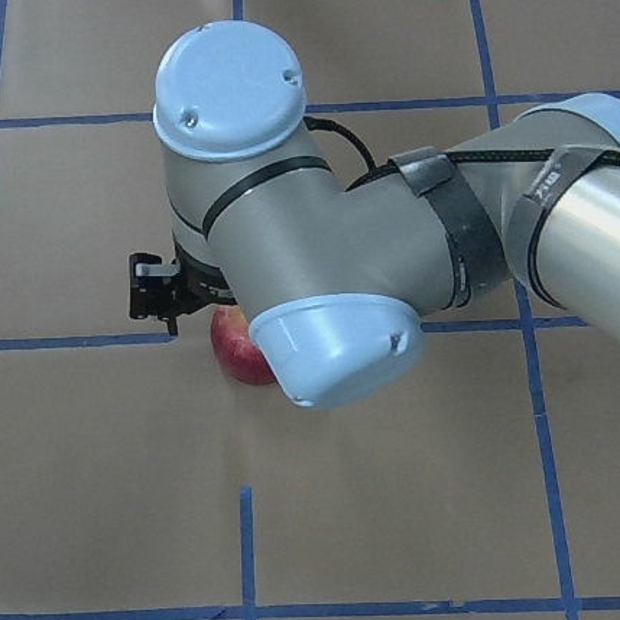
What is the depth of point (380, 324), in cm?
47.1
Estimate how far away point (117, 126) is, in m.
0.984
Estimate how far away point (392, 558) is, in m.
0.798
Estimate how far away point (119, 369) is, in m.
0.873
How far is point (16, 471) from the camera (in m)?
0.842
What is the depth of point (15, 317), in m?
0.903
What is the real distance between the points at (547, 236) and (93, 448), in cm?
48.2
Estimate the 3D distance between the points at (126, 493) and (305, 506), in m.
0.147
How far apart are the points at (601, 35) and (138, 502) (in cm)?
64.4
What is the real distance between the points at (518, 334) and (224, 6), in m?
0.456
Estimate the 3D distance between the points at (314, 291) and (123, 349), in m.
0.428
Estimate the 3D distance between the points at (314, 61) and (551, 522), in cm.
49.7
